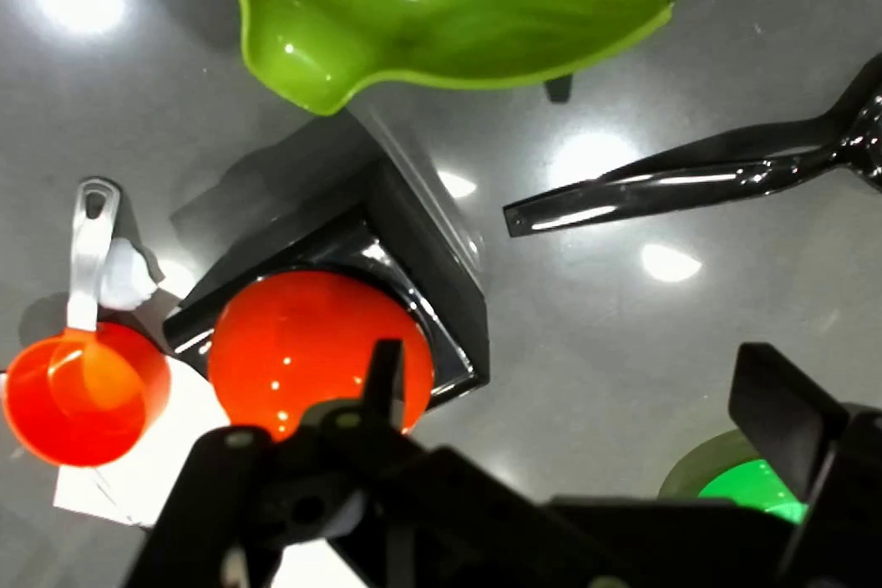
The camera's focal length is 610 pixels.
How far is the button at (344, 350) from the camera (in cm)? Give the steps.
Physical span ≈ 8.4 cm
Edge pixels: (208, 362), (428, 344)
Span in pixels = sqrt((428 - 208)^2 + (362 - 344)^2) = 221 px
Distance from the camera = focal length * physical span / span in pixels = 610 * 8.4 / 221 = 23.2 cm
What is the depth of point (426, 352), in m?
0.24
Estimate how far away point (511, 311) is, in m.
0.33
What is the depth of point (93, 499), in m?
0.41
